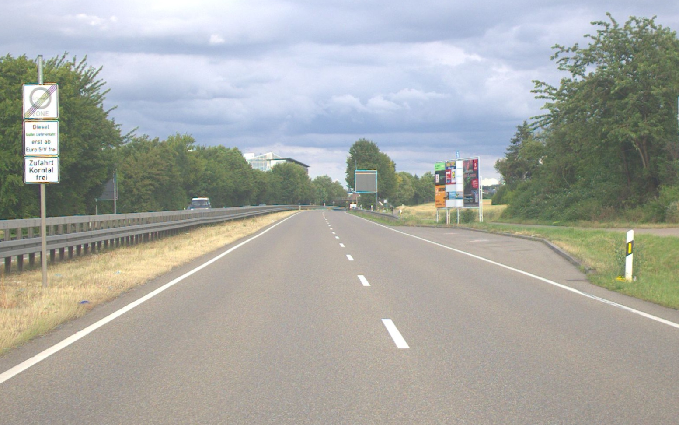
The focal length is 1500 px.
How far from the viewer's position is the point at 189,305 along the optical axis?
2202 centimetres

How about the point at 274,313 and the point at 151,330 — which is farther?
the point at 274,313

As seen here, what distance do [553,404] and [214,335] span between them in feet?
21.3

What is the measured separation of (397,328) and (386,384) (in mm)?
5584

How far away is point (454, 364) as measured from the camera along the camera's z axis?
14314 millimetres

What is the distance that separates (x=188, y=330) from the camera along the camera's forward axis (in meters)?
17.8

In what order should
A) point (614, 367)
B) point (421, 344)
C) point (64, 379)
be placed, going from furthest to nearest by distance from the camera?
1. point (421, 344)
2. point (614, 367)
3. point (64, 379)

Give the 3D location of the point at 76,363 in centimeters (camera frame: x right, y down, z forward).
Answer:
(-248, 141, 1413)

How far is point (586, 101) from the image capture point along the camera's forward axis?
68691mm

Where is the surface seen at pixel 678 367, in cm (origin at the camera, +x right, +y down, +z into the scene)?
(317, 144, 1395)

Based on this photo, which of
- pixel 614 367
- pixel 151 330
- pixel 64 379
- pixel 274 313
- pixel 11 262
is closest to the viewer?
pixel 64 379

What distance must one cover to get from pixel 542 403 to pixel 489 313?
9.25 m

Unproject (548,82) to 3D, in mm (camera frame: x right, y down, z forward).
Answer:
(10099, -6255, 72432)

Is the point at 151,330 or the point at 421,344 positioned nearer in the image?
the point at 421,344

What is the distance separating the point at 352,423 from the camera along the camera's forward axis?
10.5 m

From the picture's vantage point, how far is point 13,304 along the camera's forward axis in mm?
21363

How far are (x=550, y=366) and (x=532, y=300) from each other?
372 inches

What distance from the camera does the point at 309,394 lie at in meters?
12.0

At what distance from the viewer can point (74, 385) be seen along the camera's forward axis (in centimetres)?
1249

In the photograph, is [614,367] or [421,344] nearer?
[614,367]

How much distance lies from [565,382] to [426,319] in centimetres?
698

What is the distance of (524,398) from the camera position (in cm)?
1187

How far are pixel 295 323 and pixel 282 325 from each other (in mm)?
223
